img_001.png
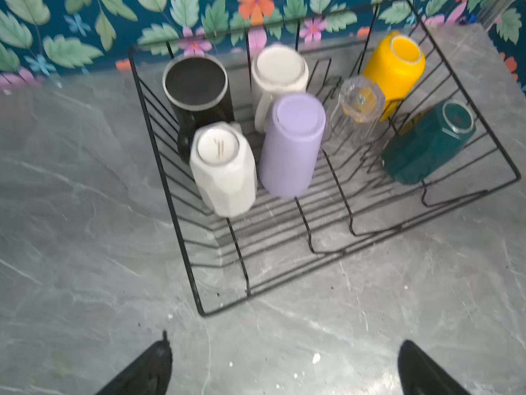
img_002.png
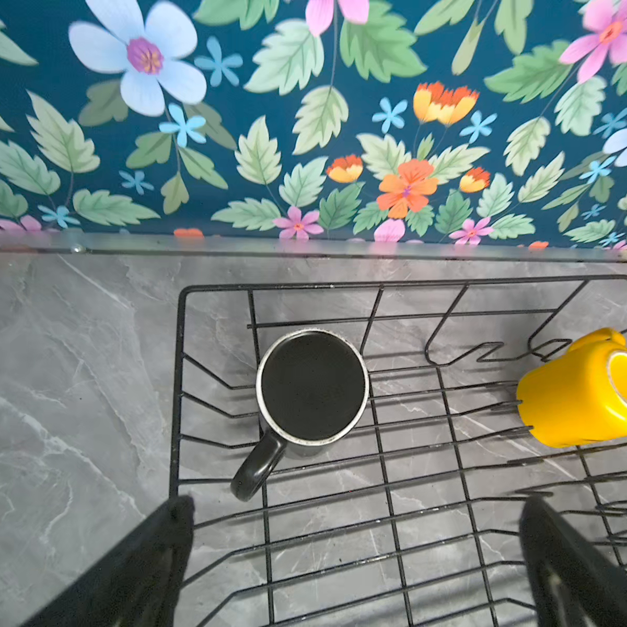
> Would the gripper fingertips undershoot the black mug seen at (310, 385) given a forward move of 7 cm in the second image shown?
Yes
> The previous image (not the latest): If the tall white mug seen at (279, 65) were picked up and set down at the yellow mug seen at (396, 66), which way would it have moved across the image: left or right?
Right
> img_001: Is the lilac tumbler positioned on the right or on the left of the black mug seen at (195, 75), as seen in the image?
Right
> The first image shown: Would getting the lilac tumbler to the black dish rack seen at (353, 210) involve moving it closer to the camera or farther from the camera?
Farther
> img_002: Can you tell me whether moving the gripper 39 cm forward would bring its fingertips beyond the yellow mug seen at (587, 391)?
Yes
